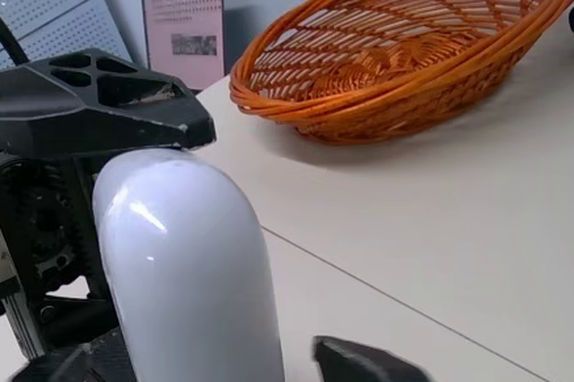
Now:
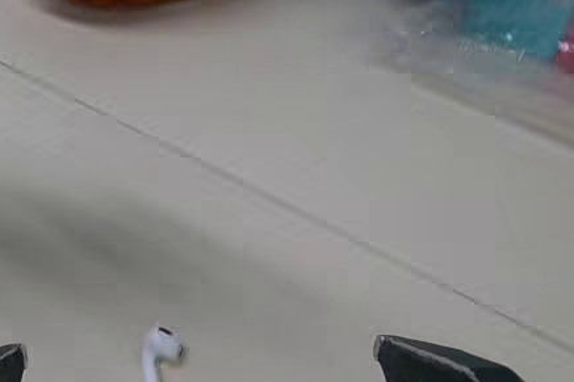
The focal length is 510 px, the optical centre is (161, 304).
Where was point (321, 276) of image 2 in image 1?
out of view
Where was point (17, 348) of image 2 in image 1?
on the gripper
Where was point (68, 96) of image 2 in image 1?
[312, 252]
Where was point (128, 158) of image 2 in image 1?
[389, 332]
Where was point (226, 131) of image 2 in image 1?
[511, 296]
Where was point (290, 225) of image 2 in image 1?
out of view
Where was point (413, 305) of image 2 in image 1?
out of view
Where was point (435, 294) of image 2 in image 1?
out of view
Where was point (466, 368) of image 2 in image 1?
on the gripper
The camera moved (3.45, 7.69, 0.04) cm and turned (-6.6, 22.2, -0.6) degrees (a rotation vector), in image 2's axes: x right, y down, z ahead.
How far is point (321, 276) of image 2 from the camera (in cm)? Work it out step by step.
Same point in image 1: out of view, so can't triangulate
Depth ≈ 25.8 cm
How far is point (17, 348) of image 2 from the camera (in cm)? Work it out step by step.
Same point in image 1: it moves with the camera, so can't triangulate
Depth ≈ 10.1 cm
